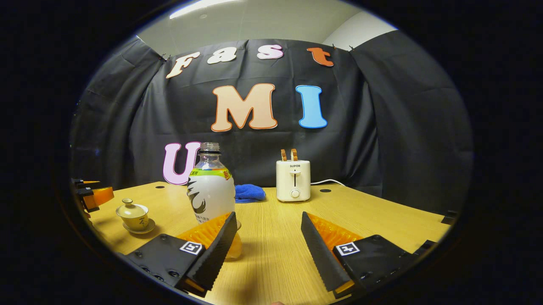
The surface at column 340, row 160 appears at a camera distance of 76 centimetres.
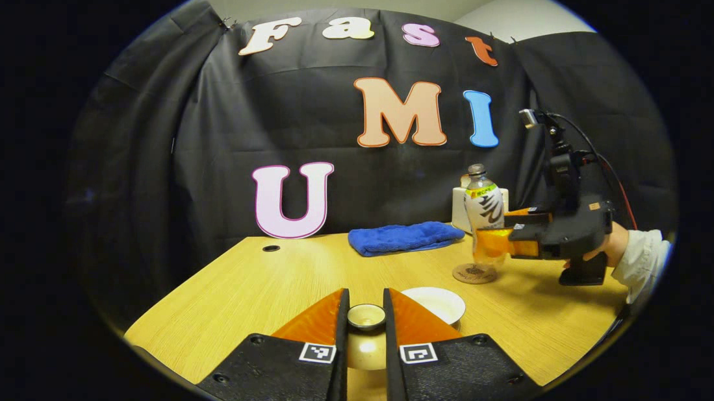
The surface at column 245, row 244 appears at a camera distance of 64 centimetres.
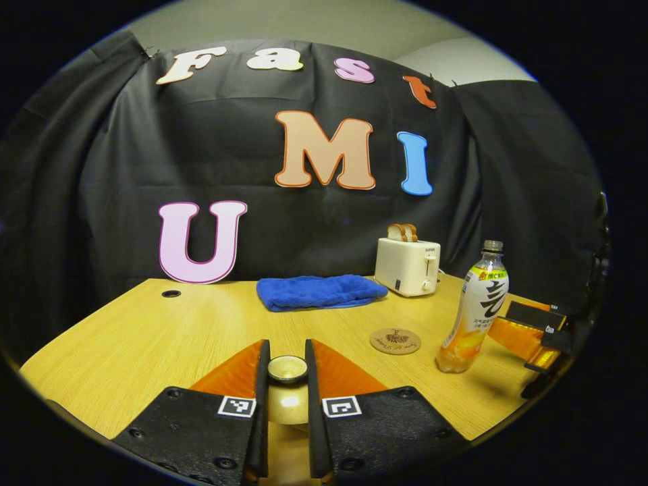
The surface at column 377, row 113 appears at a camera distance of 75 centimetres.
